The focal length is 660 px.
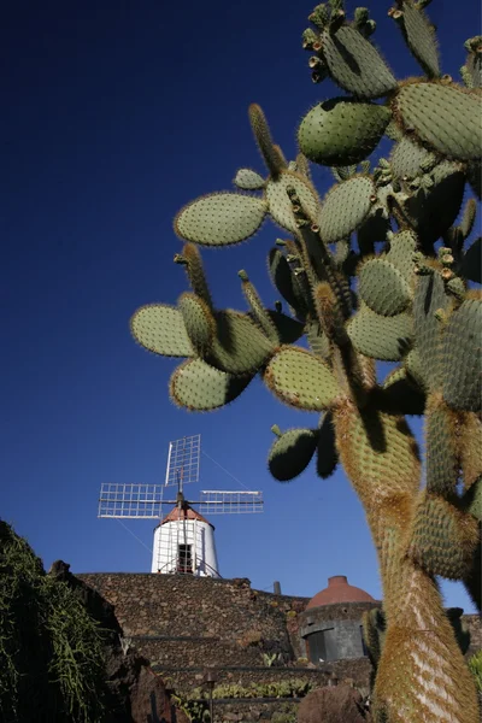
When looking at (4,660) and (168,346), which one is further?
(168,346)

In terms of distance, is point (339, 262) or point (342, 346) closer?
point (342, 346)

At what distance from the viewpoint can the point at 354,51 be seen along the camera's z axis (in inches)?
133

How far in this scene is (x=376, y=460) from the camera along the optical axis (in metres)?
3.99

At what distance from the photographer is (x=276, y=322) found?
4.96 meters

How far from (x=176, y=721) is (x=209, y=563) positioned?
20.6 metres

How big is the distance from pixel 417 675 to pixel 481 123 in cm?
272

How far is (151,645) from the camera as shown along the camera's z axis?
17609mm

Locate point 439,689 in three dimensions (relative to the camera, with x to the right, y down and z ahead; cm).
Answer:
(98, 162, 327)

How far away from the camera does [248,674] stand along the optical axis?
15.4m

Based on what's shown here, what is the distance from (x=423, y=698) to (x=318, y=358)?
2.07 metres

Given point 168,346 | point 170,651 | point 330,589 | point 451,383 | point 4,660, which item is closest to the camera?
point 451,383

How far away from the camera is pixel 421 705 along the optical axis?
3.26 m

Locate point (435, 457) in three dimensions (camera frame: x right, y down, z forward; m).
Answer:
(1.00, 0.49, 3.41)

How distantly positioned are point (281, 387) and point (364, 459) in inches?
27.0

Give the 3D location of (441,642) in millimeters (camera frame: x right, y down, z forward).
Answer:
(1021, 1432, 3381)

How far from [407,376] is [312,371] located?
601mm

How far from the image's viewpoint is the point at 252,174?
509cm

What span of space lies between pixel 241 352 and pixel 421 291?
1.22m

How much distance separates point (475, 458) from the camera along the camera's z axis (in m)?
3.83

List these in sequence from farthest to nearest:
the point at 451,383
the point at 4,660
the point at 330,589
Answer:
the point at 330,589
the point at 4,660
the point at 451,383

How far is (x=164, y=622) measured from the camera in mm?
19266

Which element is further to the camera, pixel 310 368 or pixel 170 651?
pixel 170 651
